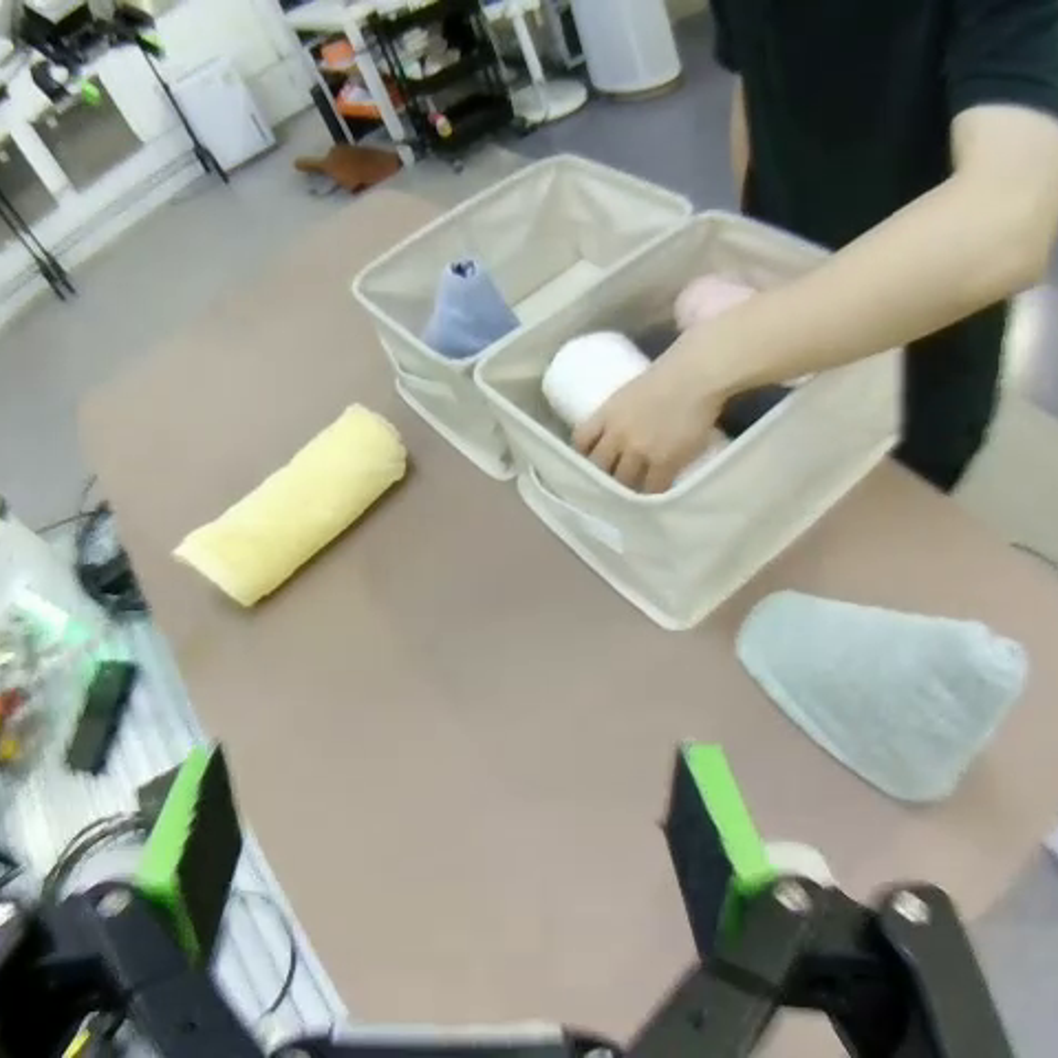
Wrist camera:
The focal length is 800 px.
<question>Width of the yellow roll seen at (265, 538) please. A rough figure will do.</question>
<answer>about 82 mm</answer>
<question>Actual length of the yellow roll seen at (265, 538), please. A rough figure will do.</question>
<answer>about 215 mm</answer>
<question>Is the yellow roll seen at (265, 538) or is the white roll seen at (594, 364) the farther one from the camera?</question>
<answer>the yellow roll</answer>
